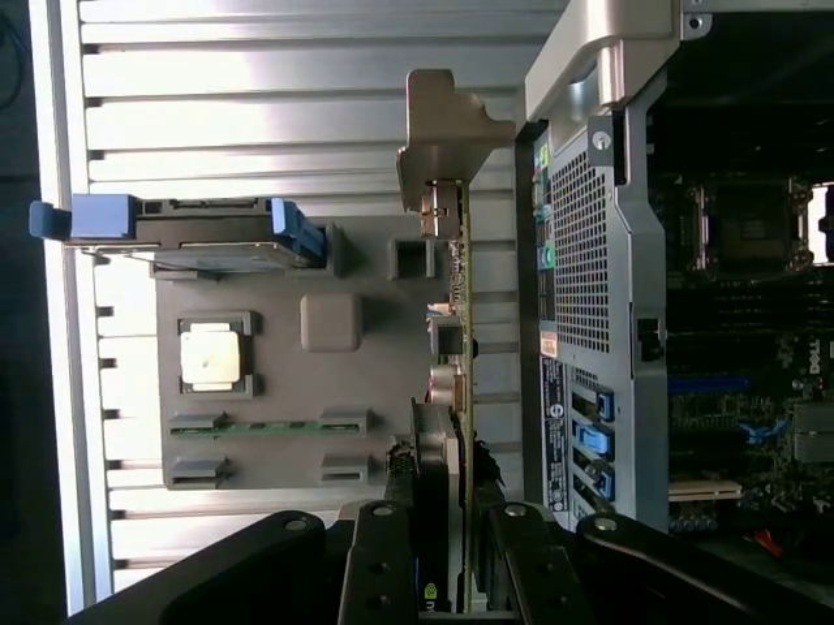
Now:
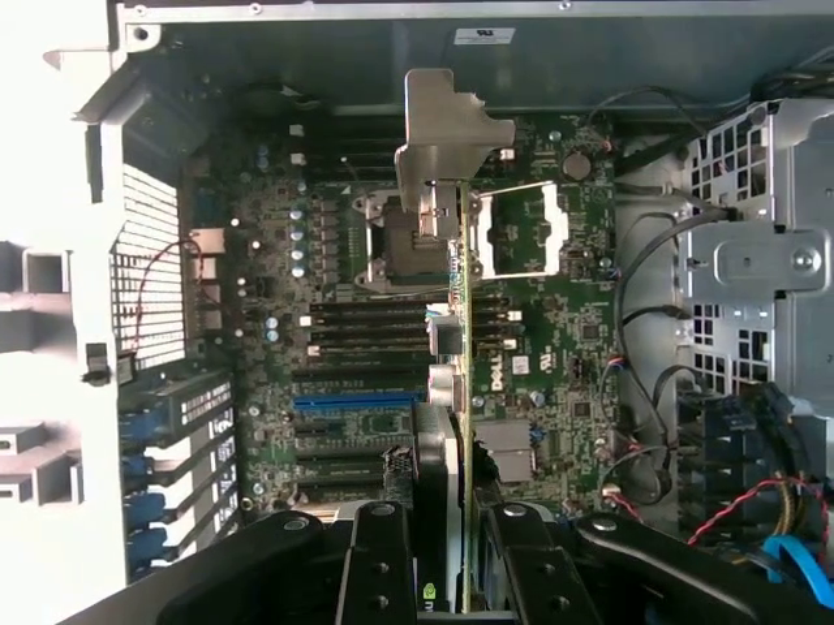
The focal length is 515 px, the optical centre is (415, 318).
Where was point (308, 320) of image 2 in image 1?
hidden
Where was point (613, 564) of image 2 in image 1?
on the gripper
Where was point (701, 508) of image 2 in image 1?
out of view
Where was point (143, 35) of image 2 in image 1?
[695, 24]
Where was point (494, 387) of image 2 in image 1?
[812, 370]
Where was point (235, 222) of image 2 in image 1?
hidden
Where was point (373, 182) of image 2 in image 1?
[704, 173]
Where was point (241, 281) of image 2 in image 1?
hidden
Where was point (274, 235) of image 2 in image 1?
hidden
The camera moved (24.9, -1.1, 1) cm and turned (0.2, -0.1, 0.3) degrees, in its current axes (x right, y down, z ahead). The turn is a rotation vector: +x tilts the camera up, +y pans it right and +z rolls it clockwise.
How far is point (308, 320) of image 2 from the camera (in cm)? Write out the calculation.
Match in image 1: hidden, so can't triangulate
Estimated depth ≈ 35.7 cm
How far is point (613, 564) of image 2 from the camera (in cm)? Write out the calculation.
Match in image 1: it moves with the camera, so can't triangulate
Estimated depth ≈ 9.3 cm
